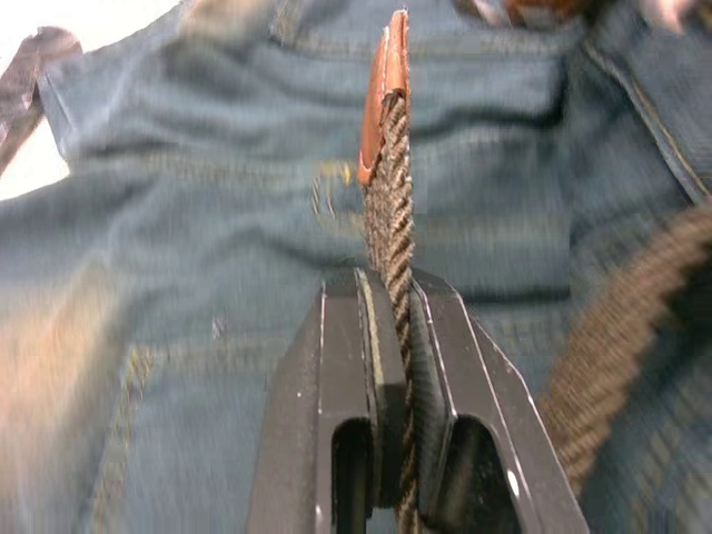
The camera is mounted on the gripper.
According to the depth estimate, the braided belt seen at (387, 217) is 0.083 m from the camera.
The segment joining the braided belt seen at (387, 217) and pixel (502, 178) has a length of 0.087 m.
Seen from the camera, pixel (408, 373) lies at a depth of 0.069 m.
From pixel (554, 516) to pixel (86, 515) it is 0.160 m.
